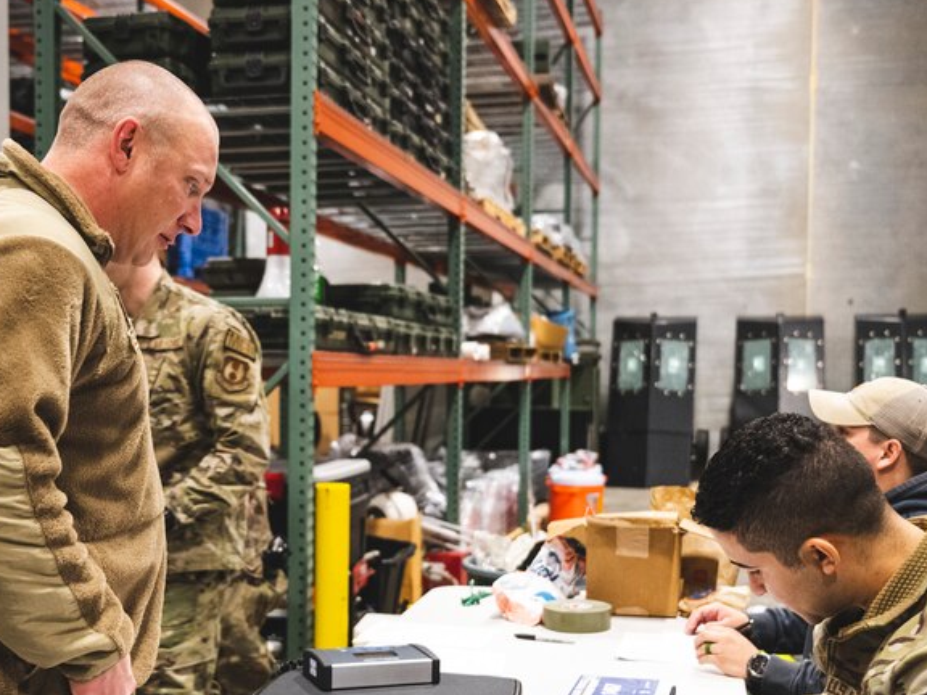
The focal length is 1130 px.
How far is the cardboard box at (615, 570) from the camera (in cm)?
304.1
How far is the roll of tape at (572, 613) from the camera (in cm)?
282.0
